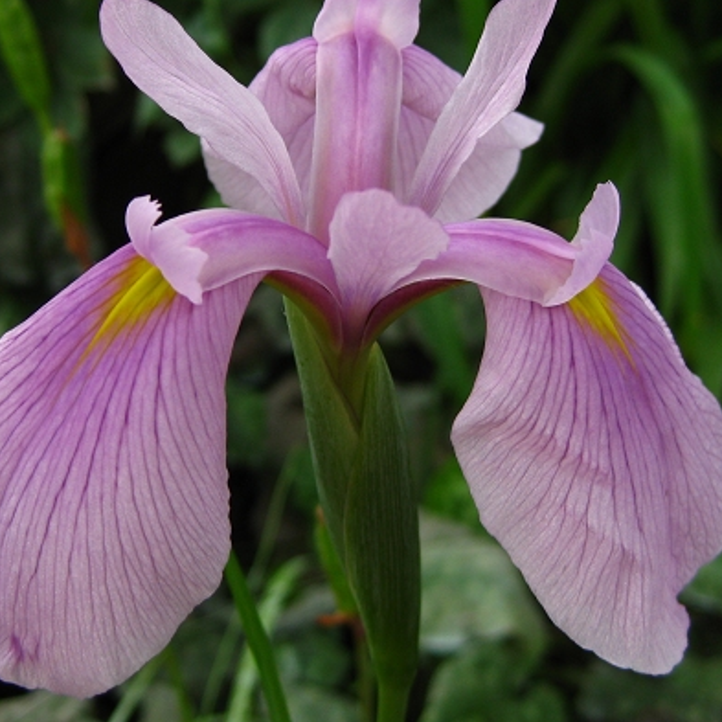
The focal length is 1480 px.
<question>Compute the depth of the green leaf sheath on stem @ (364,491) in camera coordinates. Round it.</question>
<answer>0.21 metres</answer>
<question>Compute the depth of the spot at (24,399) in camera coordinates. Round it.</question>
<answer>0.20 metres</answer>
<question>Compute the depth of the veined petal @ (70,478) in camera coordinates. Round it.</question>
<answer>0.20 metres</answer>
<question>Compute the depth of the iris flower @ (357,243) in camera coordinates. Round it.</question>
<answer>0.20 metres</answer>
<question>Compute the depth of the spot at (618,438) in camera coordinates. Round it.</question>
<answer>0.20 metres</answer>
<question>Compute the depth of the spot at (4,248) in camera coordinates. Round it.</question>
<answer>0.45 metres</answer>
<question>How much distance separates the camera from the spot at (596,544)? Round it.</question>
<answer>0.20 metres</answer>
